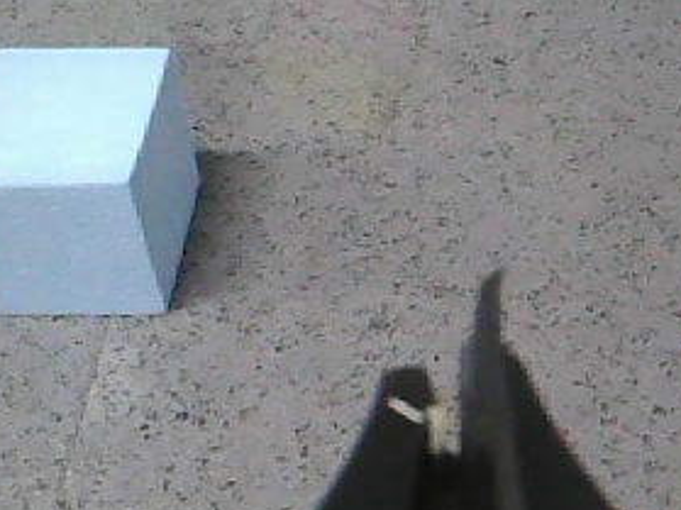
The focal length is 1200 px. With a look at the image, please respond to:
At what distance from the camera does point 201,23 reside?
0.483 m

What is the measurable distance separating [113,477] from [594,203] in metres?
0.174

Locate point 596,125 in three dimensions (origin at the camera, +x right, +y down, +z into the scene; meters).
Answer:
(0.092, -0.046, 0.425)

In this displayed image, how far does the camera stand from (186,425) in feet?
1.167

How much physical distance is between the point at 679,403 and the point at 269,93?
7.59 inches

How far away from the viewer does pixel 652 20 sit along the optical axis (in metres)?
0.464

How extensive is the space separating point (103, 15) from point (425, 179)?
0.164 m

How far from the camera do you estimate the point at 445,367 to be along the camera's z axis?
14.23 inches

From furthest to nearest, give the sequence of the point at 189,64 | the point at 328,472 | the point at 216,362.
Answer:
the point at 189,64, the point at 216,362, the point at 328,472

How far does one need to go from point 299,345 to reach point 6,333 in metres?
0.091

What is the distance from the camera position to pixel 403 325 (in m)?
0.373

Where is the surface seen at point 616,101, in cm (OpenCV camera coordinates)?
(10.1, -5.6, 43.3)

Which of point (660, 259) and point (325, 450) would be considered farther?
point (660, 259)

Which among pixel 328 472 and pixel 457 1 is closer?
pixel 328 472

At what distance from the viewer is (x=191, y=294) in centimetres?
38.9

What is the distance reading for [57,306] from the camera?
0.384 metres

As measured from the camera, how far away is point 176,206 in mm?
389

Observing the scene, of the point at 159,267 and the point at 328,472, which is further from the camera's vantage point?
the point at 159,267

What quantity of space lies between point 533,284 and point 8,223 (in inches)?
6.25

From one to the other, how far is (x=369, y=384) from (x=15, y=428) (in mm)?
101

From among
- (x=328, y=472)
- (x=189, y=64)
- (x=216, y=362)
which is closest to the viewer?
(x=328, y=472)

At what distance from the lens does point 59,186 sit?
343 millimetres

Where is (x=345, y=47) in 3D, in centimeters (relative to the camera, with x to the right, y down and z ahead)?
(0.2, -8.1, 46.7)
